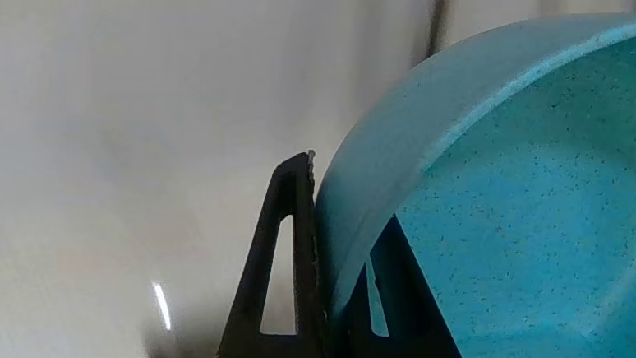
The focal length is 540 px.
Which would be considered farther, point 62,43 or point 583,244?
point 62,43

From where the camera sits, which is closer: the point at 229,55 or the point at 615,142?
the point at 615,142

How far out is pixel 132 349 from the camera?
1.386 ft

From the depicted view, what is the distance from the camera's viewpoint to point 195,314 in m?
0.449

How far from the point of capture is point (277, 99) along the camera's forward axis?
1.470 ft

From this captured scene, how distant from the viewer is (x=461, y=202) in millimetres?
150

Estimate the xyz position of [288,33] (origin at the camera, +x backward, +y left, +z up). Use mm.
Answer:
(-429, 24, 115)

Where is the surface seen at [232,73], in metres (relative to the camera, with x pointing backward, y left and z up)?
(-0.427, 0.068, 0.084)

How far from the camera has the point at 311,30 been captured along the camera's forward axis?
43.4cm

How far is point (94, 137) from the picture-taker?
0.387 metres

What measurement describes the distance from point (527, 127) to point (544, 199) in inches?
0.88

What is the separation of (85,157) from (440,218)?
1.016 feet

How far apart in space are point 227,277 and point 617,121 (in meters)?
0.371

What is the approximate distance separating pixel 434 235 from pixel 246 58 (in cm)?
30.8

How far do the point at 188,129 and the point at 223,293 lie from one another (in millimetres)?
147

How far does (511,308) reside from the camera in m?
0.165

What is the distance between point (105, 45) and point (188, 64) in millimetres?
63

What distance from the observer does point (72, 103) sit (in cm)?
38.0

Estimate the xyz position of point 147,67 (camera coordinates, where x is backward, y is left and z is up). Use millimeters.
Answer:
(-398, 129, 84)

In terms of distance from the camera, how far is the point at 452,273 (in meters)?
0.160
